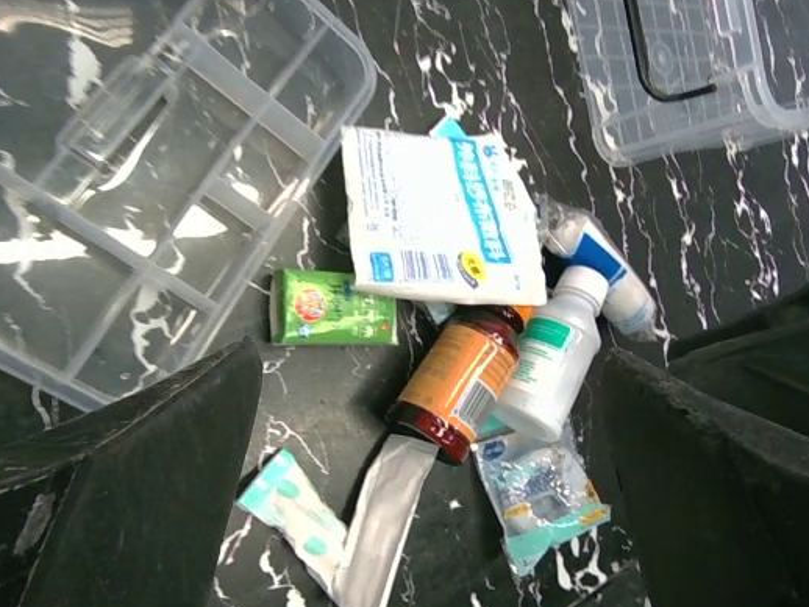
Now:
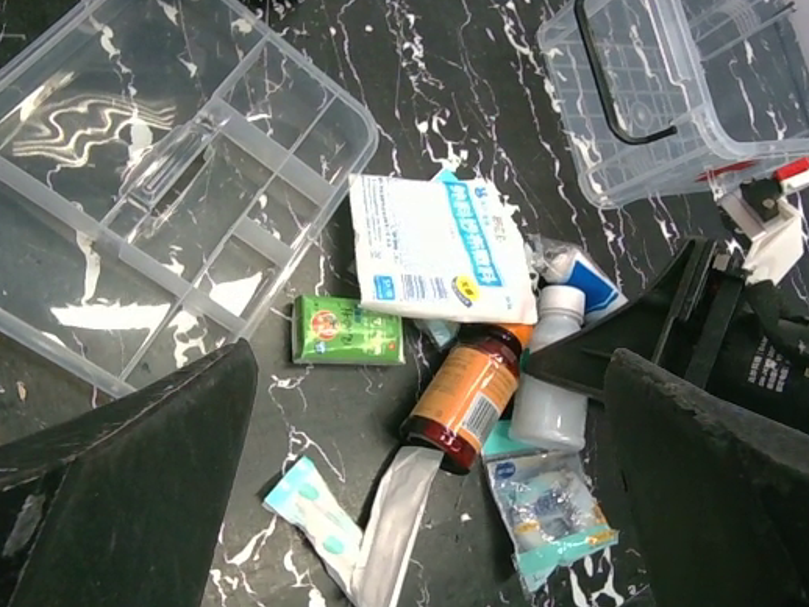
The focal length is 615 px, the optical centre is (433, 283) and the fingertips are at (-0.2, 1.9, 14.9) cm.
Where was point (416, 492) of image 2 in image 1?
[407, 489]
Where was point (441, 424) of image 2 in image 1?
[432, 413]
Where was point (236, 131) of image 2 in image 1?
[205, 66]
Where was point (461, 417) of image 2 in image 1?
[454, 404]
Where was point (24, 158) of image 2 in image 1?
out of view
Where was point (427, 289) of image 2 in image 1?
[429, 268]
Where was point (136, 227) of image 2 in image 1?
[81, 186]
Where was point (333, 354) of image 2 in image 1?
[318, 337]
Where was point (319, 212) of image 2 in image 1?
[306, 169]
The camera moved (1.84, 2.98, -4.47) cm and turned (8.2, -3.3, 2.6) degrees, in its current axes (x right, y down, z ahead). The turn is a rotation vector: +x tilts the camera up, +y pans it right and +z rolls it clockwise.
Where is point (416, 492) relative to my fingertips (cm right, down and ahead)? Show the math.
Match in image 1: (407, 489)
Lens distortion: small
With the camera's turn undone = (407, 489) rotated by (-8.2, 3.3, -2.6) degrees = (454, 593)
Disparity in y = 593 - 492 = 101 px
Pixels from centre = 593 - 283 = 310 px
Depth = (focal length * move down - pixels from centre * move ahead) / disparity = (615 * 2.98 - 310 * (-4.47)) / 101 = (1832.7 - (-1385.7)) / 101 = 3218.4 / 101 = 31.9 cm
Right of the camera = (x - centre x) * depth / focal length = (416 - 433) * 31.9 / 615 = -0.9 cm
Down from the camera = (y - centre y) * depth / focal length = (492 - 283) * 31.9 / 615 = 10.8 cm
Offset = (right, down, depth) - fingertips = (-0.9, 10.8, 31.9) - (-0.2, 1.9, 14.9) = (-0.7, 8.9, 17.0) cm
Between the fingers? no
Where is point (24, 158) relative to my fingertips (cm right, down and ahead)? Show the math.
Match in image 1: out of view, so can't triangulate
Depth by eye ~ 28.7 cm
Right of the camera ~ -19.4 cm
Down from the camera ~ -5.9 cm
Offset = (right, down, depth) - fingertips = (-19.4, -5.9, 28.7) - (-0.2, 1.9, 14.9) = (-19.2, -7.8, 13.8) cm
Between the fingers? no
